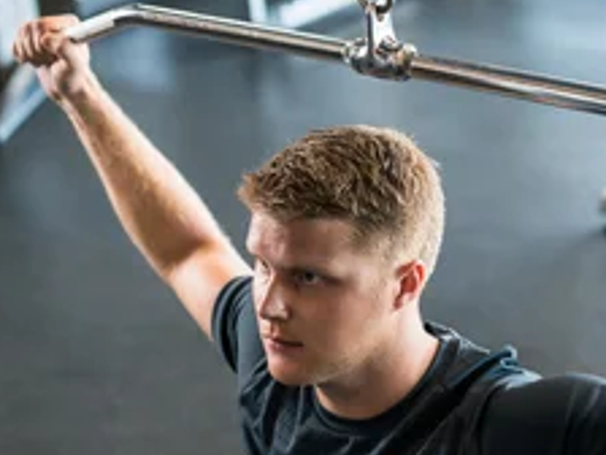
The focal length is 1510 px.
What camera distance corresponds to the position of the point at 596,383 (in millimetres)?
1319

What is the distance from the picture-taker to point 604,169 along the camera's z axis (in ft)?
14.0

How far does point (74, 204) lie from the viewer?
14.3 feet

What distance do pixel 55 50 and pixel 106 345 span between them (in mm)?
1931

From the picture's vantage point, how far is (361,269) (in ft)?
4.51

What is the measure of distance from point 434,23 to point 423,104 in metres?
0.88

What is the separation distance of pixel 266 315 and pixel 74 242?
9.18 feet

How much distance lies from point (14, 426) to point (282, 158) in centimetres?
201

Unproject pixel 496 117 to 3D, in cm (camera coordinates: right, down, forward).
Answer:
(60, -34, 470)

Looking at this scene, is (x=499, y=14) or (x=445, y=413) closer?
(x=445, y=413)

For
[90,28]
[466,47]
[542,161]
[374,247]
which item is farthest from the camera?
[466,47]

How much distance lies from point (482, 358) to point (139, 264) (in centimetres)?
260

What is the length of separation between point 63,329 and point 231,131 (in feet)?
4.20

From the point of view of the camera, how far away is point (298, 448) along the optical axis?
1.51 m

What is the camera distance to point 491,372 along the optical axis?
4.71ft

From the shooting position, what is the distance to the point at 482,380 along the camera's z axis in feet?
4.65

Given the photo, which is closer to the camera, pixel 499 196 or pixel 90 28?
pixel 90 28

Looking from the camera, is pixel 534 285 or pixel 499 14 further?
pixel 499 14

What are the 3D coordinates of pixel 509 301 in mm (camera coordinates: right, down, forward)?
(492, 177, 3584)

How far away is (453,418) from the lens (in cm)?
139

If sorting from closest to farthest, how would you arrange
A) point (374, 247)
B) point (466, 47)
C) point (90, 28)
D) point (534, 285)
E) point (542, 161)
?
point (374, 247) < point (90, 28) < point (534, 285) < point (542, 161) < point (466, 47)

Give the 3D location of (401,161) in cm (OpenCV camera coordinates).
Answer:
(9, -6, 142)

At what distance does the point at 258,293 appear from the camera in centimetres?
144
